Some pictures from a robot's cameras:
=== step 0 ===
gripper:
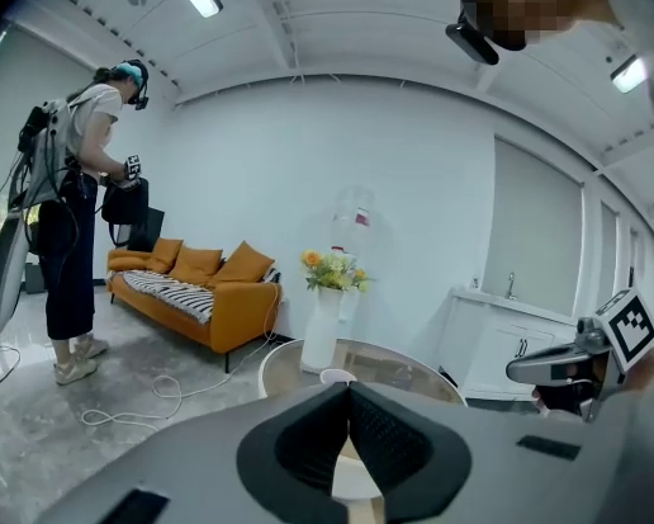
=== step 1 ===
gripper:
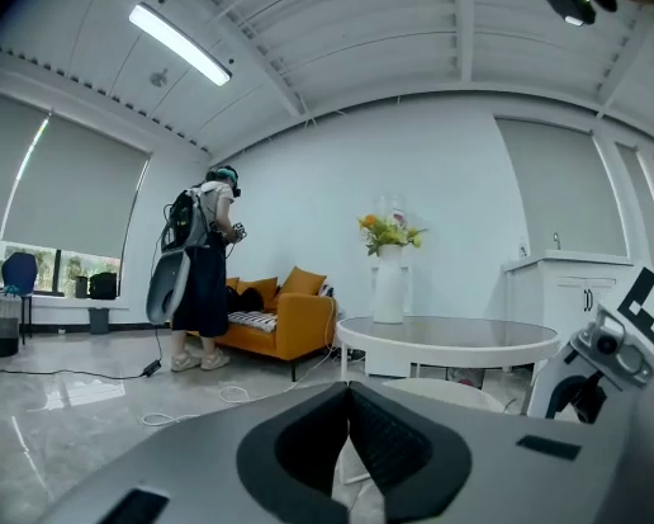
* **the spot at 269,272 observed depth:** 2.1 m
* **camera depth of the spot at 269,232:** 2.2 m
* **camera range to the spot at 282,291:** 1.7 m
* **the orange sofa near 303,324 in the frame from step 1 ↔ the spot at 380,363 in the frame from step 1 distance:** 0.6 m
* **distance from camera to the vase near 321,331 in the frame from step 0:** 0.5 m
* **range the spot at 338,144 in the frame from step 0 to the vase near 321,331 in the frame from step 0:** 1.7 m
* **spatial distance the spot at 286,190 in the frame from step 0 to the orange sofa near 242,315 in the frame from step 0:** 1.1 m
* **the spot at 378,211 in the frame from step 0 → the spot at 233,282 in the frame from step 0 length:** 1.3 m
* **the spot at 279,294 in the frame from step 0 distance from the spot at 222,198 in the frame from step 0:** 1.2 m
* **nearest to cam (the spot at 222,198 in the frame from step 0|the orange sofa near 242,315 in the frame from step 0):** the orange sofa near 242,315 in the frame from step 0
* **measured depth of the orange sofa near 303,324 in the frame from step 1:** 1.2 m
